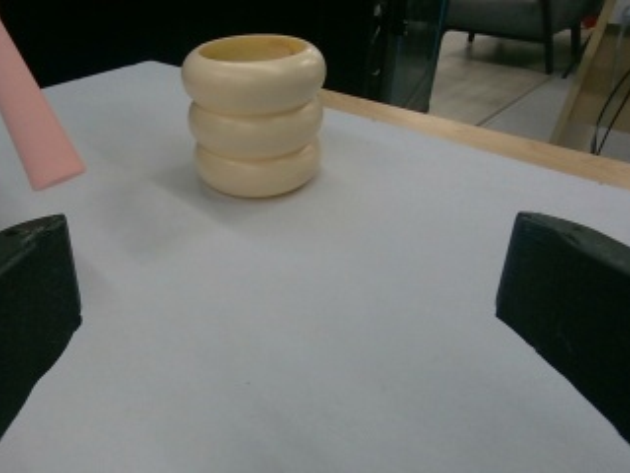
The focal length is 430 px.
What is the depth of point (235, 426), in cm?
18.1
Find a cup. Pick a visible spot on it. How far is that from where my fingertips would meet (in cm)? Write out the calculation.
Where the fingertips would meet: at (291, 261), depth: about 11.2 cm
Cup: at (254, 113), depth: about 28.4 cm
Ahead = object depth - fingertip depth = 28.4 - 11.2 = 17.2 cm
Right of the fingertips: about -1.0 cm
Down from the fingertips: about -8.8 cm
Total distance = sqrt(ahead^2 + right^2 + down^2) = sqrt(17.2^2 + (-1.0)^2 + (-8.8)^2) = 19.3 cm
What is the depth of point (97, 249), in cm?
28.5
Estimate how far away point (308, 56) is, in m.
0.285
